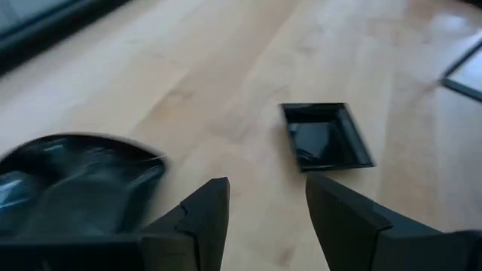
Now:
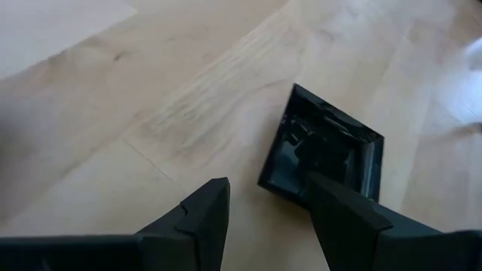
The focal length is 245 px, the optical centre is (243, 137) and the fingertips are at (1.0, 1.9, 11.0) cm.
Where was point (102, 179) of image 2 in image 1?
[201, 160]
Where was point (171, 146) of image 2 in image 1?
[231, 136]
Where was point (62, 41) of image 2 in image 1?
[153, 96]
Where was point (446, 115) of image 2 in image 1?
[411, 80]
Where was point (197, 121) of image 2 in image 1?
[241, 120]
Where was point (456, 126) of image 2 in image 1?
[420, 86]
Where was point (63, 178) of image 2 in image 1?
[182, 164]
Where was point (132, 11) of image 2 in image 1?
[186, 70]
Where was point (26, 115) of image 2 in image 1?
[155, 138]
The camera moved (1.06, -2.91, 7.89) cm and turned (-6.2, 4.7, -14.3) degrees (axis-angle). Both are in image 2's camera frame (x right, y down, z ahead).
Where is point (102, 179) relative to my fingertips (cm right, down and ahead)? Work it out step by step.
Same point in image 1: (201, 160)
Lens distortion: small
Without the rotation = (201, 160) rotated by (6.2, -4.7, 14.3) degrees = (179, 120)
Disparity in x = 179 − 102 = 77 px
Pixels from centre = 179 − 243 = -64 px
Depth = (focal length × move right − pixels from centre × move ahead) ÷ disparity = (245 × 1.06 − (-64) × 7.89) ÷ 77 = (259.7 − (-504.96)) ÷ 77 = 764.66 ÷ 77 = 9.9 cm
Right of the camera = (x − centre x) × depth ÷ focal length = (102 − 243) × 9.9 ÷ 245 = -5.7 cm
Down from the camera = (y − centre y) × depth ÷ focal length = (179 − 137) × 9.9 ÷ 245 = 1.7 cm
From the fingertips = (right, down, depth) − fingertips = (-5.7, 1.7, 9.9) − (1.0, 1.9, 11.0) = (-6.7, -0.2, -1.1) cm
Between the fingers? no
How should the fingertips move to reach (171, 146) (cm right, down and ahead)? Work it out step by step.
Same point in image 1: (231, 136)
Lens distortion: small
Without the rotation = (231, 136) rotated by (6.2, -4.7, 14.3) degrees = (215, 104)
Disparity in x = 215 − 171 = 44 px
Pixels from centre = 215 − 243 = -28 px
Depth = (focal length × move right − pixels from centre × move ahead) ÷ disparity = (245 × 1.06 − (-28) × 7.89) ÷ 44 = (259.7 − (-220.92)) ÷ 44 = 480.62 ÷ 44 = 10.9 cm
Right of the camera = (x − centre x) × depth ÷ focal length = (171 − 243) × 10.9 ÷ 245 = -3.2 cm
Down from the camera = (y − centre y) × depth ÷ focal length = (146 − 137) × 10.9 ÷ 245 = 0.4 cm
From the fingertips = (right, down, depth) − fingertips = (-3.2, 0.4, 10.9) − (1.0, 1.9, 11.0) = (-4.2, -1.5, -0.1) cm
Between the fingers? maybe
